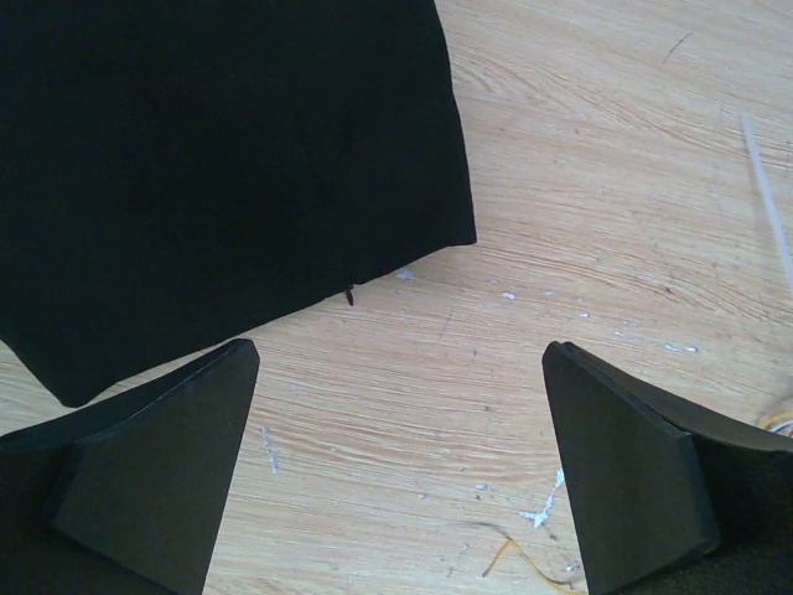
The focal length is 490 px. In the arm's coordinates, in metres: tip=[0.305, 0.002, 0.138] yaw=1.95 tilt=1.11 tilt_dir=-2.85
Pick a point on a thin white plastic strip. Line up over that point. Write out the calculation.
Thin white plastic strip: pixel (763, 185)
Going straight down, the gripper lands at: (346, 381)
Error right in the image ≈ 0.307 m
Error up in the image ≈ 0.147 m
Image right, in the arm's axes = (cos(yaw), sin(yaw)) = (cos(1.95), sin(1.95)) = (-0.370, 0.929)
Image up, in the arm's axes = (-sin(yaw), cos(yaw)) = (-0.929, -0.370)
Move = error right × image right + error up × image up = 0.307 × (-0.370, 0.929) + 0.147 × (-0.929, -0.370) = (-0.250, 0.231) m
Target = tip + move = (0.305, 0.002) + (-0.250, 0.231) = (0.055, 0.233) m
Distance to move = √((-0.250)² + 0.231²) = 0.340 m
Lined up to begin with (within 0.02 m)? 0.340 ≥ 0.02, so no
